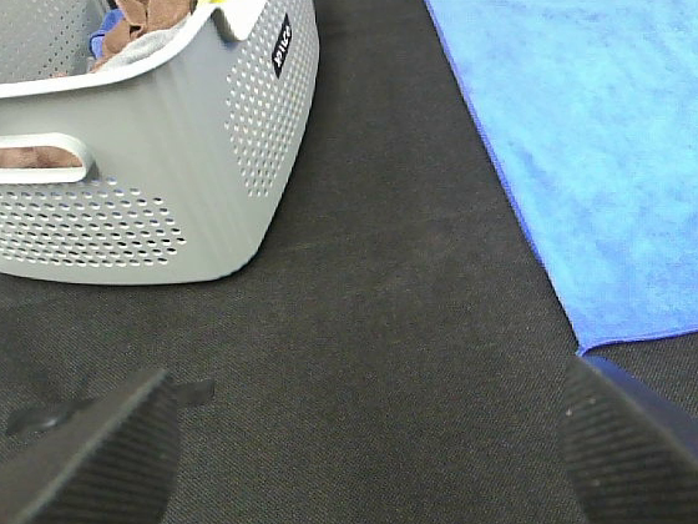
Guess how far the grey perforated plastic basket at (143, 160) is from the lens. 35.0 cm.
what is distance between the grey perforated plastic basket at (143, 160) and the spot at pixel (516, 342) 25.3 cm.
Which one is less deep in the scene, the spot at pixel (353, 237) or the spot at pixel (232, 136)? The spot at pixel (232, 136).
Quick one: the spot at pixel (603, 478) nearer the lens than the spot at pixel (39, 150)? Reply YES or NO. YES.
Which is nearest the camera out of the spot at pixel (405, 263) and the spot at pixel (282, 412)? The spot at pixel (282, 412).
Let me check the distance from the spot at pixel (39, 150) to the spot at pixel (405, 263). 24.5 cm.
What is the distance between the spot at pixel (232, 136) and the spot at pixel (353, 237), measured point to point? 12.4 cm.
